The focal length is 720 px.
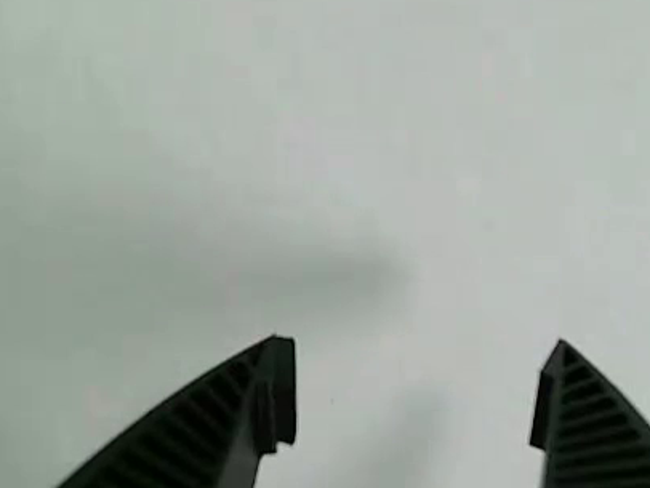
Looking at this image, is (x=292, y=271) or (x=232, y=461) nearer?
(x=232, y=461)

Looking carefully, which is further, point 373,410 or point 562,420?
point 373,410

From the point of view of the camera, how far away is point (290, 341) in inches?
4.98

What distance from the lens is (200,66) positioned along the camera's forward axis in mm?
155

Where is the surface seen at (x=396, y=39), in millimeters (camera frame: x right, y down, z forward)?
(15, -42, 150)

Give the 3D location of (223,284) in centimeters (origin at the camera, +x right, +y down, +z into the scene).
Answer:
(-2.3, 0.9, 16.3)

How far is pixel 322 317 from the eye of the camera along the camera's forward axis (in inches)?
6.40

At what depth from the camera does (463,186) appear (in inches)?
6.09

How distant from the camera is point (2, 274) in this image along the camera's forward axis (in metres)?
0.167

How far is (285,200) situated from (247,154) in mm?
13

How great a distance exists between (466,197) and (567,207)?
0.069 feet

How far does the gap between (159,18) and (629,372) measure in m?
0.127

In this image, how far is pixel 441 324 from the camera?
0.526 ft

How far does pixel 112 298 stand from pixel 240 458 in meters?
0.074

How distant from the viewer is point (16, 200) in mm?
164

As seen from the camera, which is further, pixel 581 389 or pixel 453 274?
pixel 453 274

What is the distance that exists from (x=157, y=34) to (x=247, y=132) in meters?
0.028

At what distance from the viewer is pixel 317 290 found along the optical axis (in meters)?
0.162

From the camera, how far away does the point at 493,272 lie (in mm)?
157

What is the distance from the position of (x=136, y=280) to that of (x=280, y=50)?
0.061 m

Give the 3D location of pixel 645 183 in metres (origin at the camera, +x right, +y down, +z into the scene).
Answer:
(0.067, -0.013, 0.151)
